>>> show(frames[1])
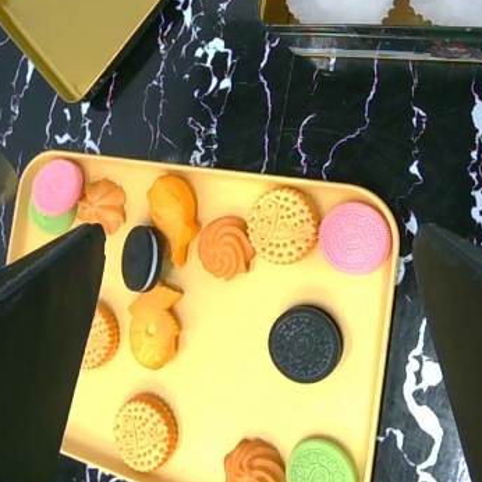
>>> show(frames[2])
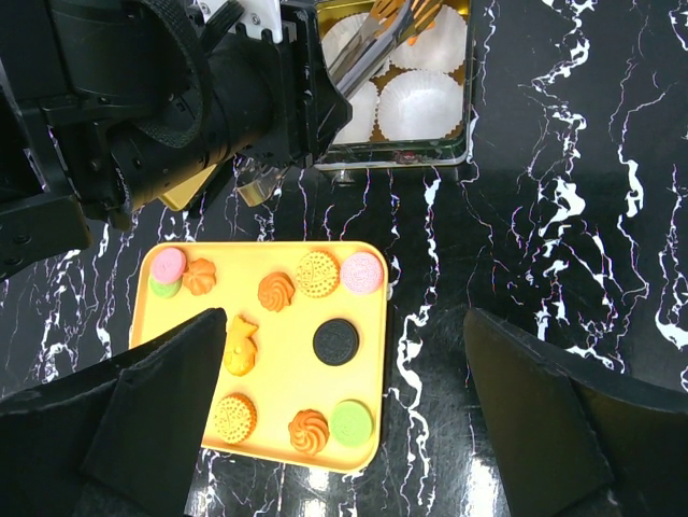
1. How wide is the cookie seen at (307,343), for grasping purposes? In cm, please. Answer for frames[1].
4.6
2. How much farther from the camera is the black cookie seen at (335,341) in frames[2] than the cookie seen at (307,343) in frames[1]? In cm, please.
8.2
